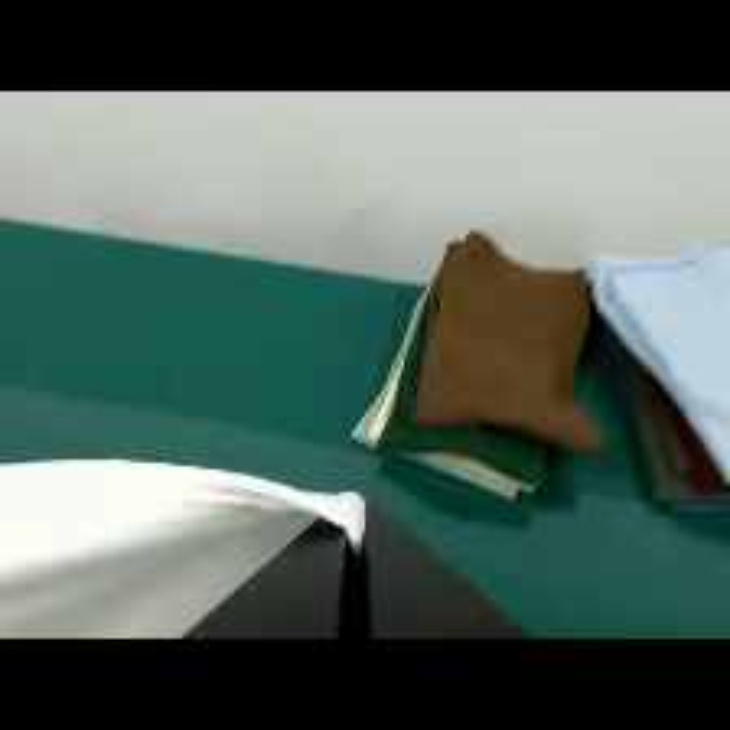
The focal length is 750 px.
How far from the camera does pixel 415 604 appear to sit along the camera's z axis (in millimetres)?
113

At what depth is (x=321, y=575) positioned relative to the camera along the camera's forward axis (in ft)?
0.414

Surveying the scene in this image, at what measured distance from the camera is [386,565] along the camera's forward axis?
130 mm

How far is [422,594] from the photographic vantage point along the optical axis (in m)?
0.117

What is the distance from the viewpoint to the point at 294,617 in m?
0.110

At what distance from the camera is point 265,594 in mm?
118

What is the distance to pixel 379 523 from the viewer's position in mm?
151

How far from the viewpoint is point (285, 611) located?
0.368ft
